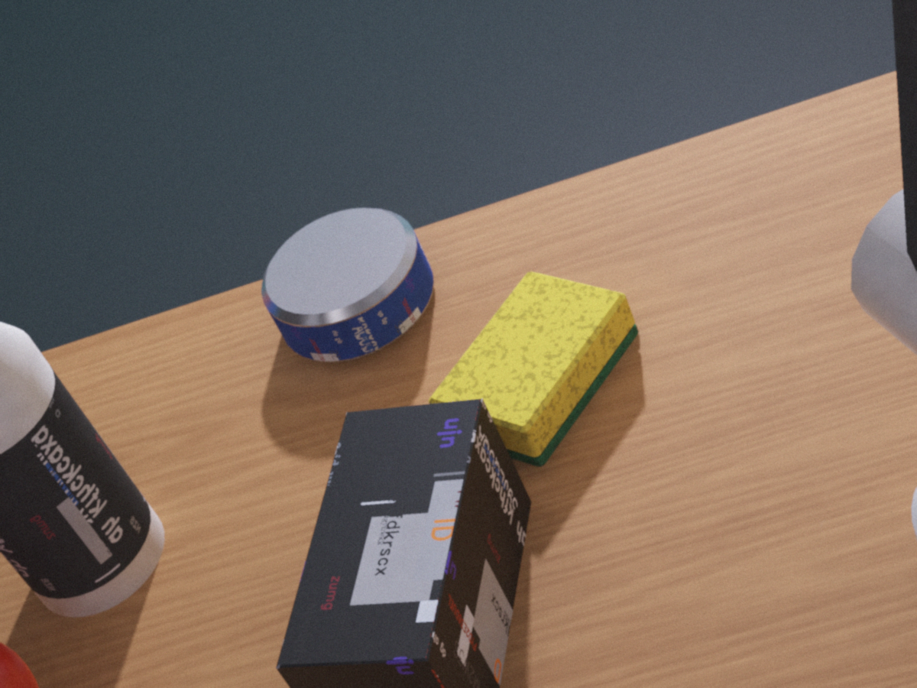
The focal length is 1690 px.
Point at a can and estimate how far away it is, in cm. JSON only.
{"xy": [348, 284], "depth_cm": 84.1}
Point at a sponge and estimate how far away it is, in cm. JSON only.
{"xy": [542, 361], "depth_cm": 76.9}
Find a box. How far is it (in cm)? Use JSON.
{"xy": [411, 555], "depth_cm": 65.4}
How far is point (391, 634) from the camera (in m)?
0.630
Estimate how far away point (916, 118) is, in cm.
49.6
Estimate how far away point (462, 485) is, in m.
0.671
